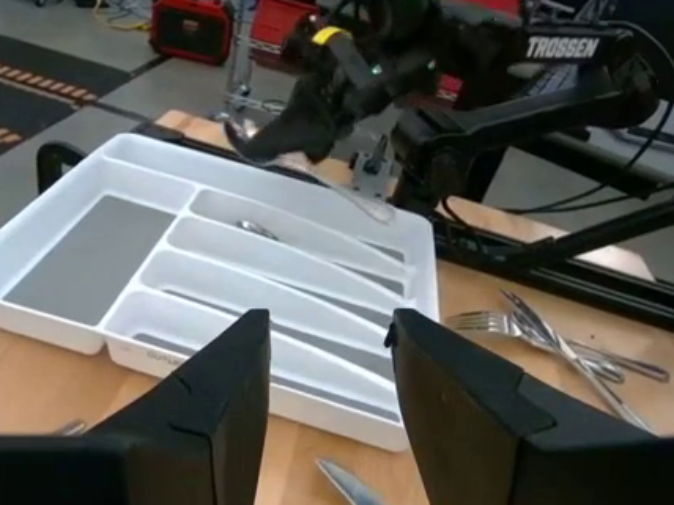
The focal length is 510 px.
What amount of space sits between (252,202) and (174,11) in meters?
3.128

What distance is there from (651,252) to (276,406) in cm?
275.3

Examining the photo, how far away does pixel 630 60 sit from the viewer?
59.1cm

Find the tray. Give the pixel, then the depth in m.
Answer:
(202, 272), 0.463 m

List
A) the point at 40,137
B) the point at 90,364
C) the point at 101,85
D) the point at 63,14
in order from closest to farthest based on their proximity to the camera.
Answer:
the point at 90,364
the point at 40,137
the point at 101,85
the point at 63,14

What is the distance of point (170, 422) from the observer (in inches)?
2.34

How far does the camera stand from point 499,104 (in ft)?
1.894

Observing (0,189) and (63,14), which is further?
(63,14)

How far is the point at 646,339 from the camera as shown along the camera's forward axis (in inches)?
25.04

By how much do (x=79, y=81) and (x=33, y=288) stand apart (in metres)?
2.740

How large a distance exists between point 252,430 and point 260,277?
38.9 cm

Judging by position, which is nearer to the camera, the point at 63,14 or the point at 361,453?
the point at 361,453

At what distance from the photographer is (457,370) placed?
7.8 centimetres

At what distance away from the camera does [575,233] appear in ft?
2.030

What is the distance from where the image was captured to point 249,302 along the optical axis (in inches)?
18.52

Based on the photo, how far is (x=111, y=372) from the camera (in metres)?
0.391

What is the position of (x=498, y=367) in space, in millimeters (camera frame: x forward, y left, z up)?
(80, -24, -17)

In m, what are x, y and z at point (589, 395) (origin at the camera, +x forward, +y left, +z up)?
(0.528, -0.246, -0.141)
